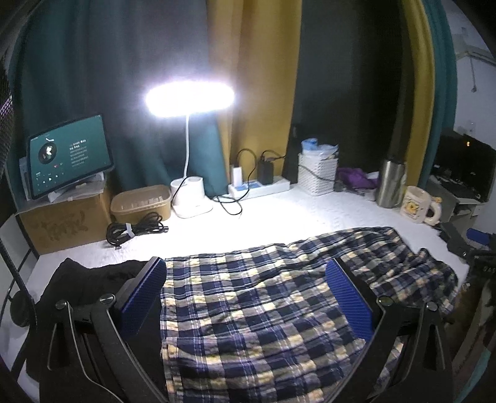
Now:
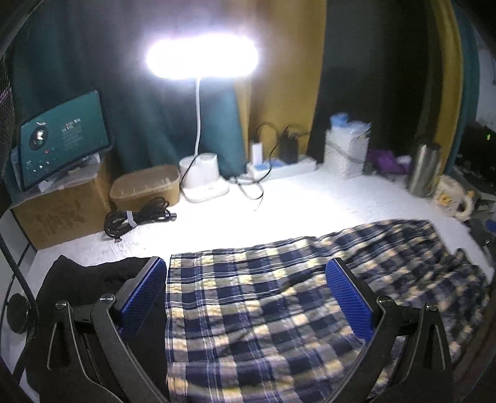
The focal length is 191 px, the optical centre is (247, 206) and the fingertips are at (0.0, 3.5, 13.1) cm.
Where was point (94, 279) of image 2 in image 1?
[98, 280]
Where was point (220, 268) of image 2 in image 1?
[204, 268]
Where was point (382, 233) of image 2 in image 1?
[343, 239]
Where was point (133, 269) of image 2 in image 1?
[133, 271]
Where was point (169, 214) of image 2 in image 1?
[162, 226]
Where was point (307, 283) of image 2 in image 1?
[275, 279]
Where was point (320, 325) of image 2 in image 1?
[286, 311]
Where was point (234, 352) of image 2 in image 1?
[216, 331]
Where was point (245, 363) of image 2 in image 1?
[224, 337]
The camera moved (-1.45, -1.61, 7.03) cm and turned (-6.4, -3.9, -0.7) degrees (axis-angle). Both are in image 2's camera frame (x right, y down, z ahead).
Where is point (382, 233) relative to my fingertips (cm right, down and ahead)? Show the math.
In image 1: (343, 239)
Lens distortion: too large to triangulate
Depth: about 26.8 cm
Right of the camera: about 23.2 cm
Down from the camera: about 4.7 cm
Offset = (right, down, depth) - fingertips = (23.2, 4.7, 26.8) - (0.0, 3.5, 13.1) = (23.2, 1.2, 13.7) cm
Between the fingers? no
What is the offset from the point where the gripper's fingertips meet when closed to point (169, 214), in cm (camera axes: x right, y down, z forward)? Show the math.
In image 1: (162, 226)
Lens distortion: too large to triangulate
Depth: about 34.9 cm
Right of the camera: about -15.1 cm
Down from the camera: about 1.4 cm
Offset = (right, down, depth) - fingertips = (-15.1, 1.4, 34.9) - (0.0, 3.5, 13.1) = (-15.1, -2.1, 21.8) cm
Between the fingers? no
